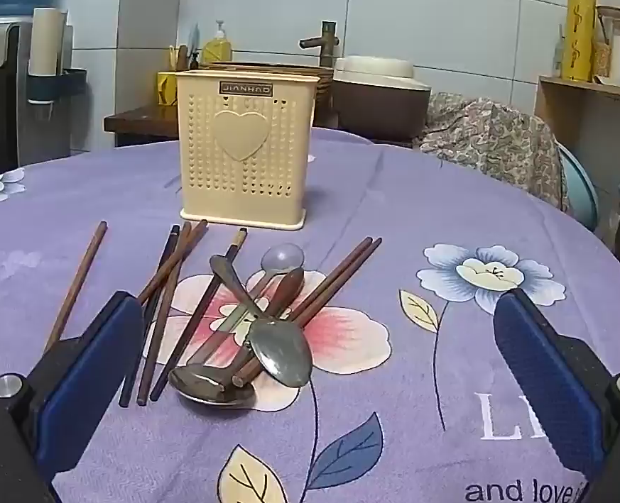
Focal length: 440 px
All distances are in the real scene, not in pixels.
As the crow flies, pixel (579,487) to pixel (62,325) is 12.8 in.
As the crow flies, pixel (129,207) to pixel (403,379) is 14.0 in.
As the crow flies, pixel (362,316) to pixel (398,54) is 48.0 in.
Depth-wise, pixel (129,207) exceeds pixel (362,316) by 5.8 in.
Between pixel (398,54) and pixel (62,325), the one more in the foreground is pixel (62,325).
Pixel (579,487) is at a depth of 6.7 in.
